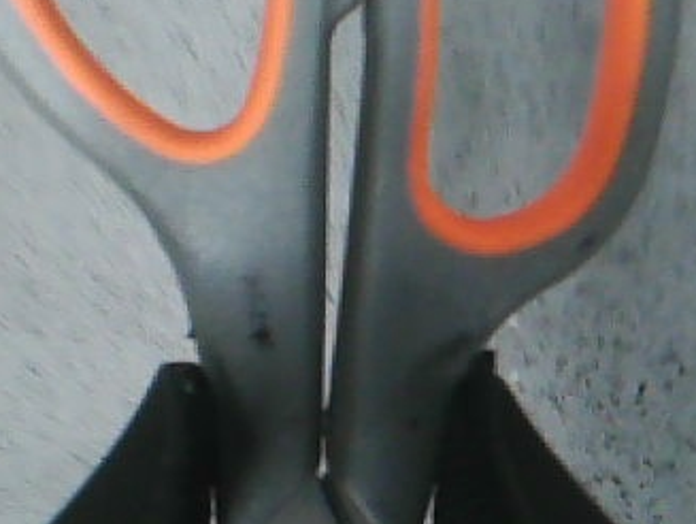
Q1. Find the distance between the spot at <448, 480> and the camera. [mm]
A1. 107 mm.

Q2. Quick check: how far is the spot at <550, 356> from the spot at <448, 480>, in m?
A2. 0.203 m.

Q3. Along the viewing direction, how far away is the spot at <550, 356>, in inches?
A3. 12.0 in.

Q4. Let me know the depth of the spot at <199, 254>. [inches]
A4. 4.3 in.

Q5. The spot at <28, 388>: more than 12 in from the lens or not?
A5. Yep.

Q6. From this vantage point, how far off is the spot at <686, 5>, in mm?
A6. 276 mm.

